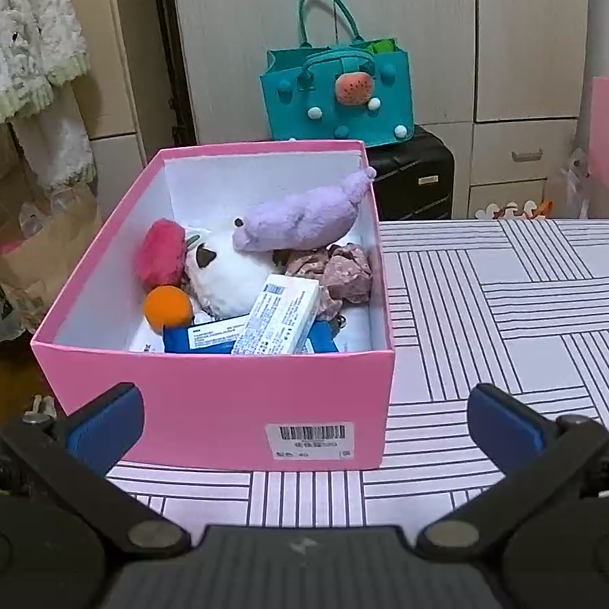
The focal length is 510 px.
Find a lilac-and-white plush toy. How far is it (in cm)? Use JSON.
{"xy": [311, 219], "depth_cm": 38.7}
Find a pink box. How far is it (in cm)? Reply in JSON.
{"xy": [209, 409], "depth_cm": 27.1}
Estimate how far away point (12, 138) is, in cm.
118.6
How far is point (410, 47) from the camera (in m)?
1.096
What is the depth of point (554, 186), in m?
1.310
